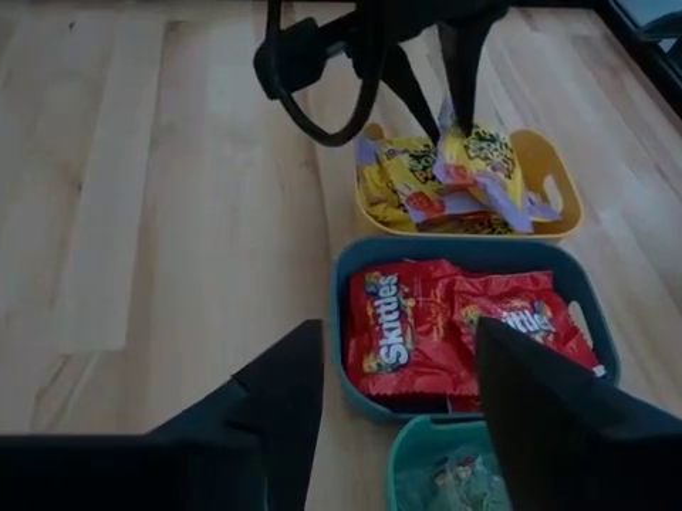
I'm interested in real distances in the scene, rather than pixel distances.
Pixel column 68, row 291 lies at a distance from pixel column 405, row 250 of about 22.1 cm.
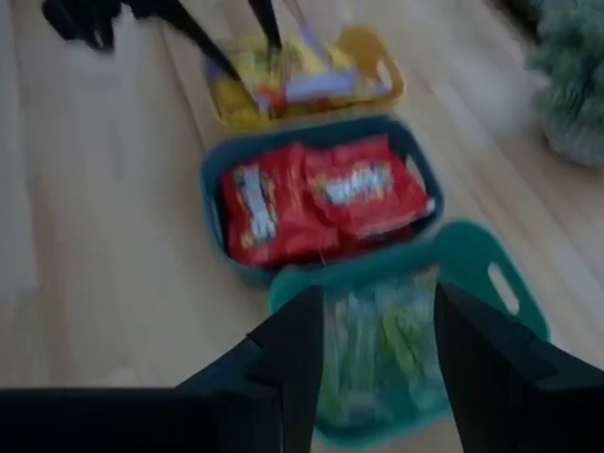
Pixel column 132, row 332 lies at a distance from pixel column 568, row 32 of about 38.9 cm.
